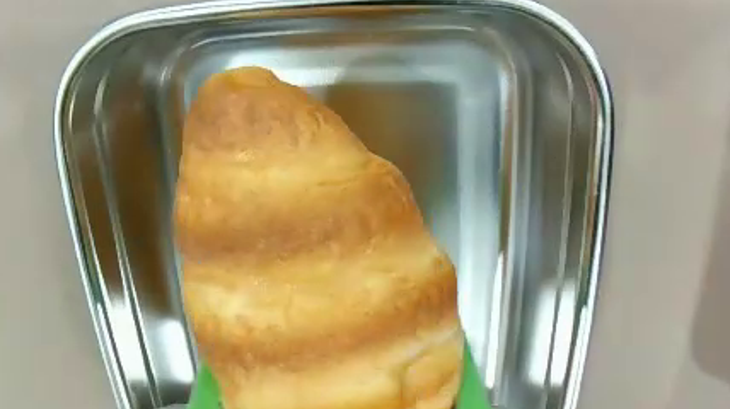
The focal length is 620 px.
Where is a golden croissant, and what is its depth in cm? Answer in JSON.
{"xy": [319, 319], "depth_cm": 10.2}
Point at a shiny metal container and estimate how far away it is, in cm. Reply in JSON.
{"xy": [335, 4], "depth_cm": 12.2}
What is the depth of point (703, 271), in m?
0.194
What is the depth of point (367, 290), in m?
0.103
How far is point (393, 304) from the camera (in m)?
0.104
